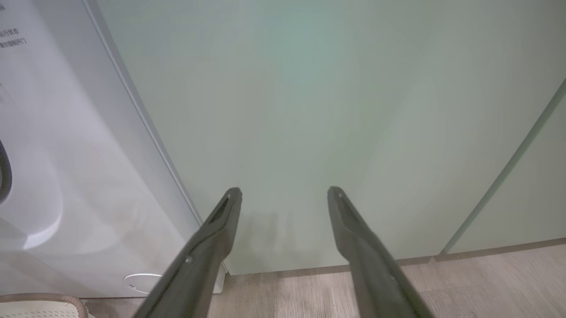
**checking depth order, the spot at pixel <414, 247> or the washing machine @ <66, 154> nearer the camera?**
washing machine @ <66, 154>

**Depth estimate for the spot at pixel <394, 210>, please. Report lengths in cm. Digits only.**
32.9

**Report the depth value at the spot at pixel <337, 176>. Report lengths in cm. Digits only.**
27.3

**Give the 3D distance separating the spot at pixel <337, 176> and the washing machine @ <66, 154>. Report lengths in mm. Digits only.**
295

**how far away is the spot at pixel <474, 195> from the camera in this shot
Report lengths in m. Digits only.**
0.321

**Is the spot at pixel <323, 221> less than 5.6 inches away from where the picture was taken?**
No.

